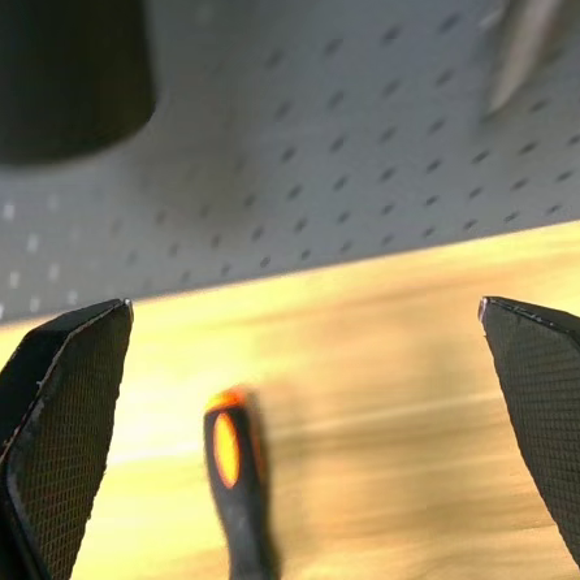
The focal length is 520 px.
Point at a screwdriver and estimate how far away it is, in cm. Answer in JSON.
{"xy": [238, 470], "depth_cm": 23.7}
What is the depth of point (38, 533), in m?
0.062
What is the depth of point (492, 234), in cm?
32.1
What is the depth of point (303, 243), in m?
0.330
